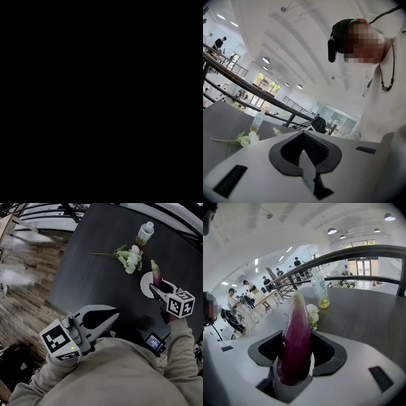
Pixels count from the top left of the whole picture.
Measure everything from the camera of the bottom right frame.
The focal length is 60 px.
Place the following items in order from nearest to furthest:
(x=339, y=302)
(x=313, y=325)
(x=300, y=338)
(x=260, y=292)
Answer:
(x=300, y=338), (x=313, y=325), (x=339, y=302), (x=260, y=292)

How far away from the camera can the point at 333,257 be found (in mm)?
393

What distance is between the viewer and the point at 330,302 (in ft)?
1.194

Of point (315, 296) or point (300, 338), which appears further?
point (315, 296)

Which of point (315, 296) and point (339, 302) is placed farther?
point (315, 296)

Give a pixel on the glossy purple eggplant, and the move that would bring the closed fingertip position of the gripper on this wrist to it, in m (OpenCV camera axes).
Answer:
(296, 322), offset (0.010, -0.024, -0.026)

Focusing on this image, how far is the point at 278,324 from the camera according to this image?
38.8 cm

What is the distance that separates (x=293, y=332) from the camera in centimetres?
7.4

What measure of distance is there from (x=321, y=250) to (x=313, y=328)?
19.892 feet

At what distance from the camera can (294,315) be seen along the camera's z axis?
8.7 centimetres

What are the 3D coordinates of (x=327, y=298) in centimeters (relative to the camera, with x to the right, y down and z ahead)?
(12.2, -3.2, 31.5)

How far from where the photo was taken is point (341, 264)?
524.3 cm

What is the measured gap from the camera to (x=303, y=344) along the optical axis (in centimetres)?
6.9

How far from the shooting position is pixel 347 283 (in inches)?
205.51

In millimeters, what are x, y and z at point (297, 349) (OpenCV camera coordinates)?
(-7, 55, 63)

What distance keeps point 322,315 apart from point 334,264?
673.3 cm

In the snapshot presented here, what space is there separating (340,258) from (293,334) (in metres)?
0.580

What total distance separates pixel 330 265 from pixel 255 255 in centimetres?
560.4
